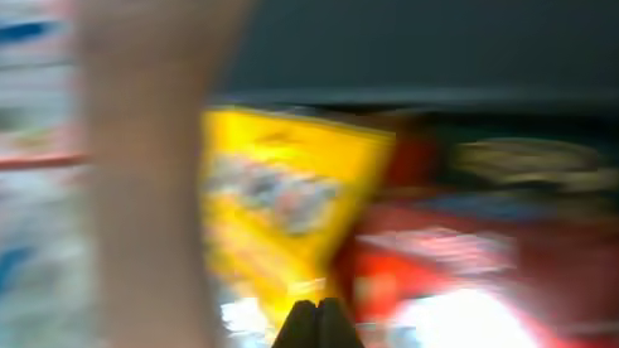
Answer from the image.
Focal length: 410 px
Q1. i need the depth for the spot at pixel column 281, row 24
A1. 0.203 m

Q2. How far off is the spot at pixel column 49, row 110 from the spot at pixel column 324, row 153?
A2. 1.064 m

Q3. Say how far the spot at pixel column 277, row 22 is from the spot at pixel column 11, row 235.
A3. 1.064 m

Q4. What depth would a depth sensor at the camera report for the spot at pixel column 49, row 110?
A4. 0.995 m

